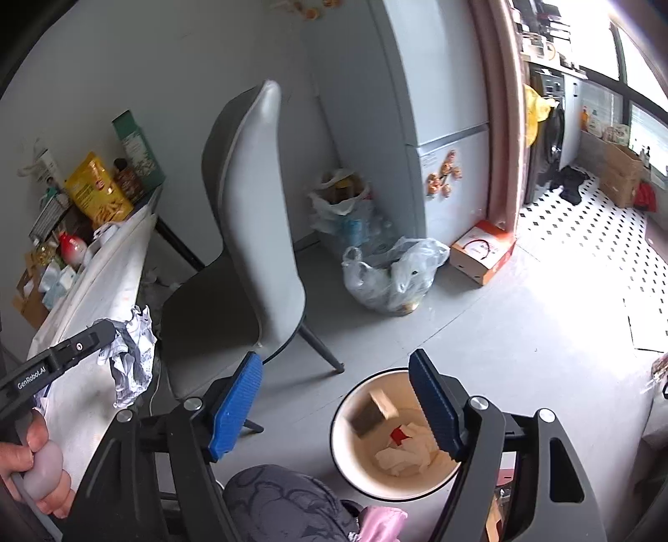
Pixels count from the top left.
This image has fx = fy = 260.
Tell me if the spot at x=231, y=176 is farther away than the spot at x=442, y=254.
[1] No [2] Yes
1
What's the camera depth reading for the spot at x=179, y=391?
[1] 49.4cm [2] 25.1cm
1
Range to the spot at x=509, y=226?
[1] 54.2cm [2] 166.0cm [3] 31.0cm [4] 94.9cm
4
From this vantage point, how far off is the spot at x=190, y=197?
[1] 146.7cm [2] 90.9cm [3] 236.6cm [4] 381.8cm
2
